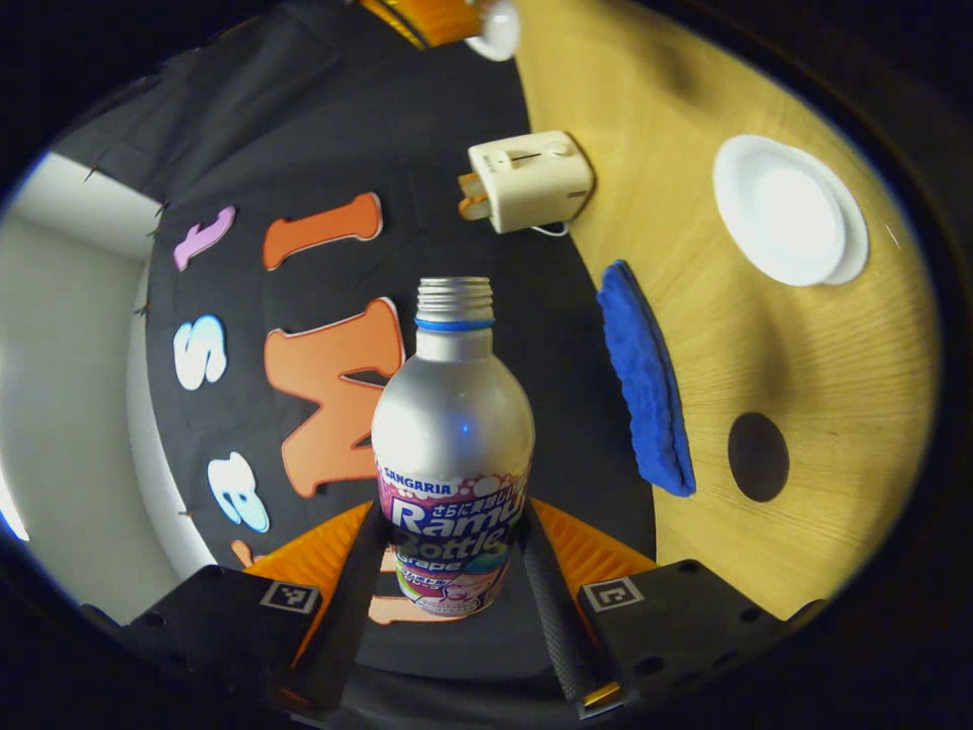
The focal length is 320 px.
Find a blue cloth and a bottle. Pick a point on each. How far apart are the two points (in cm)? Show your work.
Blue cloth: at (637, 348), depth: about 38.4 cm
Bottle: at (452, 434), depth: about 9.4 cm
Difference across the image: about 26.3 cm
Depth difference = 38.4 - 9.4 = 29.0 cm
Distance = sqrt(difference across the image^2 + depth difference^2) = sqrt(26.3^2 + 29.0^2) = 39.1 cm
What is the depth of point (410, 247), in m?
0.58
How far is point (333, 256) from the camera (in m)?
0.61
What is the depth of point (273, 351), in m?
0.61
